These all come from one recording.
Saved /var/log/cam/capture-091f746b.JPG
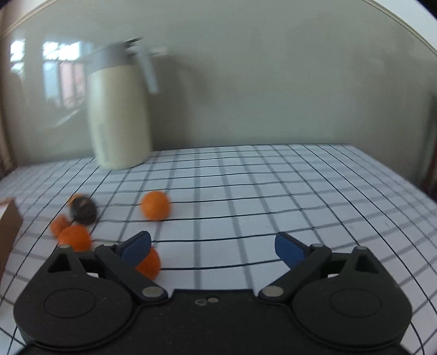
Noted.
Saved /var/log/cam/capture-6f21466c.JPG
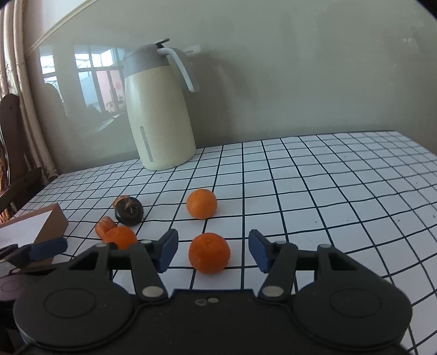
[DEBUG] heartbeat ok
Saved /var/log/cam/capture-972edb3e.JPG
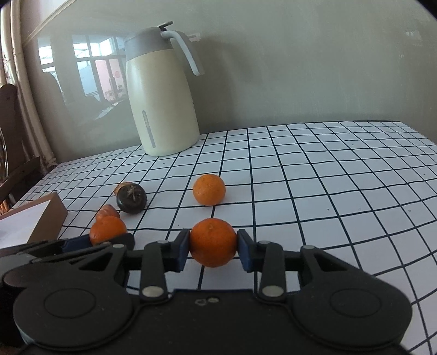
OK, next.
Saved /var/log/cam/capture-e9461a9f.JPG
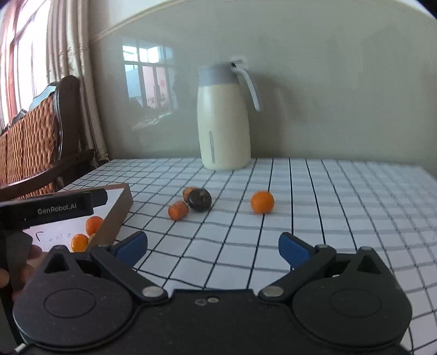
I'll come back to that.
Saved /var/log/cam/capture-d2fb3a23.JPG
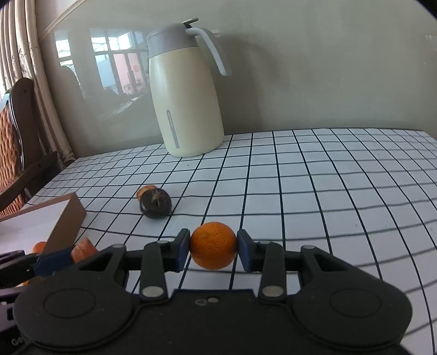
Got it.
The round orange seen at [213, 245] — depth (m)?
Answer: ~0.120 m
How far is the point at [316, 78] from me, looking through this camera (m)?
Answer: ~0.377 m
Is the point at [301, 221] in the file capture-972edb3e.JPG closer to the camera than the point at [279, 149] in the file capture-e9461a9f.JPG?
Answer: yep
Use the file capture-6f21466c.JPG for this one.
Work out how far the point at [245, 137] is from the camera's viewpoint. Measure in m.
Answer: ~0.508 m
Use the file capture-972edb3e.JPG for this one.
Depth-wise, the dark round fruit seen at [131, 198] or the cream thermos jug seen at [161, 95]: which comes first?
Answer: the dark round fruit
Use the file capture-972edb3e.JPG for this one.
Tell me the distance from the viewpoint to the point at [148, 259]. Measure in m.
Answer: ~0.077 m
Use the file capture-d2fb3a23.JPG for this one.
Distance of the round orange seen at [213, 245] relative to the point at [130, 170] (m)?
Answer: ~0.355 m
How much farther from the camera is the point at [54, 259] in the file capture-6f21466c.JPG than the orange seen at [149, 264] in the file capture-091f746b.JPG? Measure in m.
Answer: 0.073 m
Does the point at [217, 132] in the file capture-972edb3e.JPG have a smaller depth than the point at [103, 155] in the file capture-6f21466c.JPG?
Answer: yep
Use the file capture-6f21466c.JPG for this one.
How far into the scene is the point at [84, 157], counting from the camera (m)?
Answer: ~0.600 m
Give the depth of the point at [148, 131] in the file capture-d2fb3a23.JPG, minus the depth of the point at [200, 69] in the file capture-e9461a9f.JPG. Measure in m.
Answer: 0.108 m
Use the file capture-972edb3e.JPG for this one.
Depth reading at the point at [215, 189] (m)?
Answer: ~0.233 m
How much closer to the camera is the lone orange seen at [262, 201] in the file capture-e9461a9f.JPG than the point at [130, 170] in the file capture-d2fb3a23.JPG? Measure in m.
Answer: 0.102 m
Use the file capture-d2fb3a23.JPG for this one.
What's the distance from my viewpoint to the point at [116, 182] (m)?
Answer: ~0.381 m
